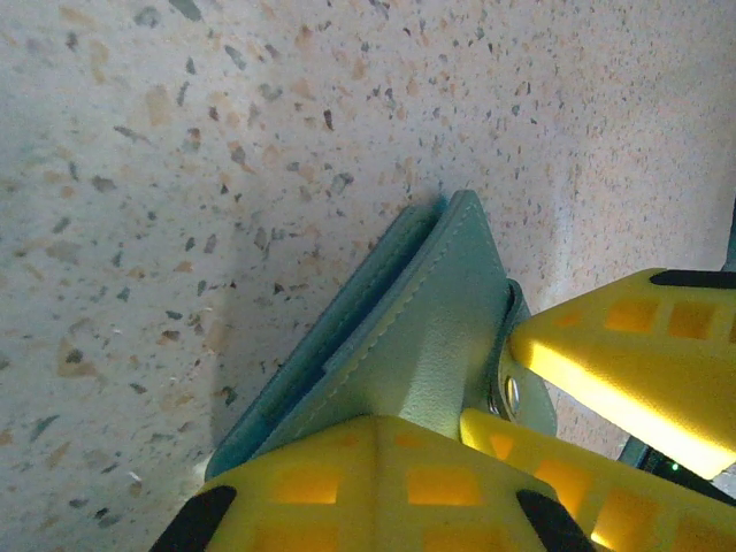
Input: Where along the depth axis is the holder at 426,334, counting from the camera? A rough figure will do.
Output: 10 cm.
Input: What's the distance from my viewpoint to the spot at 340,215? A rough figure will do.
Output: 9 cm.
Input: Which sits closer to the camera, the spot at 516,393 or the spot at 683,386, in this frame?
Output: The spot at 683,386.
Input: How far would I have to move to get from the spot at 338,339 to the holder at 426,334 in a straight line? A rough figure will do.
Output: 2 cm.
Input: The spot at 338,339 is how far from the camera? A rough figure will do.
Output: 9 cm.
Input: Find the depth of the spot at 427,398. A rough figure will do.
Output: 10 cm.
